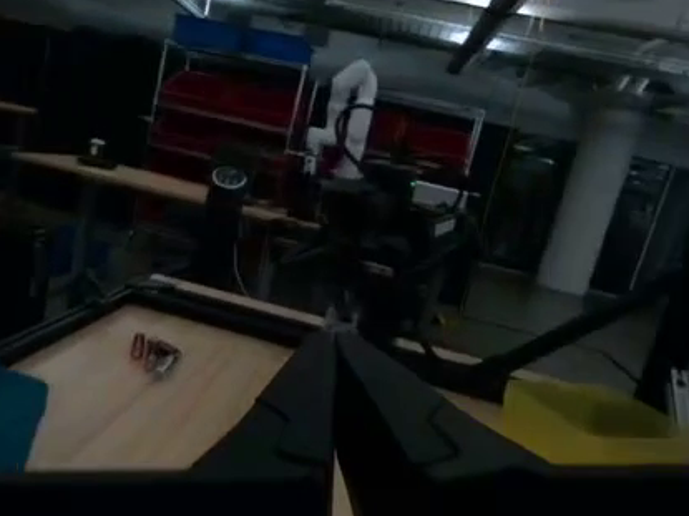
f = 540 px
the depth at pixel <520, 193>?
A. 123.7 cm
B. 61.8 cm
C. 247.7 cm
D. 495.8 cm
D
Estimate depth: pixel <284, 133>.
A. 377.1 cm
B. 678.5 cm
A
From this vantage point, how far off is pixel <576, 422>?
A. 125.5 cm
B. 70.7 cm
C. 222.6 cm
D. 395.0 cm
B
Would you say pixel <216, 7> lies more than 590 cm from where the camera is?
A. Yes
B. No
B
